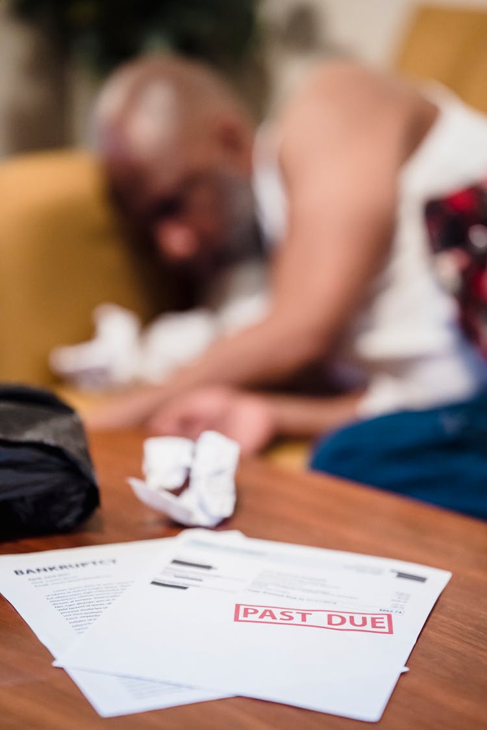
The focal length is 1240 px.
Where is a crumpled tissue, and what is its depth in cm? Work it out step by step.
Position in the image: (200, 473)
Endpoints: (129, 477), (234, 482)
Span in pixels = sqrt((234 - 129)**2 + (482 - 477)**2) = 105 px
Actual span ~ 9.0 cm
Distance from the camera = focal length * actual span / span in pixels = 1240 * 9.0 / 105 = 106.3 cm
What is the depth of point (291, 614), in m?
0.912
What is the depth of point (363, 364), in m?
1.555
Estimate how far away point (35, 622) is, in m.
0.892
